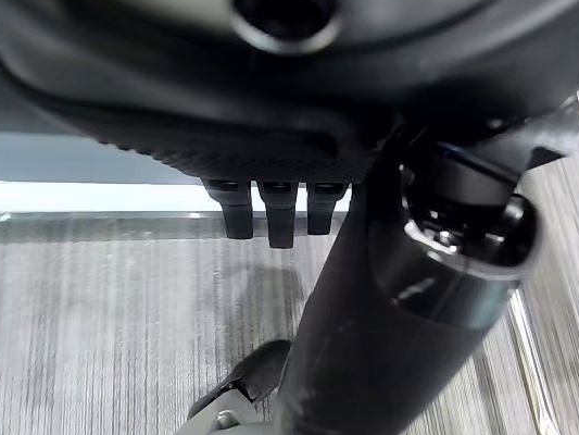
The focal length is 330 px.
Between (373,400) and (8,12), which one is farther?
(373,400)

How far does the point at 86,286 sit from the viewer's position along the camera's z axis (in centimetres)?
53.7

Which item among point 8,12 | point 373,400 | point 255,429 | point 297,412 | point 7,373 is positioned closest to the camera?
point 8,12

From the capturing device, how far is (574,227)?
0.78m

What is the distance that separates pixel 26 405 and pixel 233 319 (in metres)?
0.30

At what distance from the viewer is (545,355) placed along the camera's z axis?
0.66 meters

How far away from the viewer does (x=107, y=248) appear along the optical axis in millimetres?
560

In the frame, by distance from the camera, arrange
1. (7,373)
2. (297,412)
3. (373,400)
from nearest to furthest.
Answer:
(373,400)
(297,412)
(7,373)

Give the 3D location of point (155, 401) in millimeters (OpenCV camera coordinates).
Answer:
(-206, 285, 507)

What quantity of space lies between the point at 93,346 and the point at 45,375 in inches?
2.78

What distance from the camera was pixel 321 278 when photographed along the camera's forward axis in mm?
82

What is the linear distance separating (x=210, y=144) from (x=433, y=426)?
0.71m

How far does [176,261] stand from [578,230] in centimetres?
95.1

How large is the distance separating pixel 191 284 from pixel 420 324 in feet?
1.82

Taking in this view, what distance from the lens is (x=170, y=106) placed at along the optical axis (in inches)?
2.34

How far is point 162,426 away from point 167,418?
0.01 m

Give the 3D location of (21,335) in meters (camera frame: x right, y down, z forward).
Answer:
(-0.393, 0.174, 0.501)

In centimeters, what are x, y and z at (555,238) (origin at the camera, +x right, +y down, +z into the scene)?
(65.4, 5.1, 76.1)

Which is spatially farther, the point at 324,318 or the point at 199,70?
the point at 324,318

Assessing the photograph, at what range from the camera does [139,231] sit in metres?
0.58

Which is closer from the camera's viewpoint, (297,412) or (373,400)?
(373,400)

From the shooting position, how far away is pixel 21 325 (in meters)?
0.50

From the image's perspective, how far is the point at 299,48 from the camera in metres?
0.05
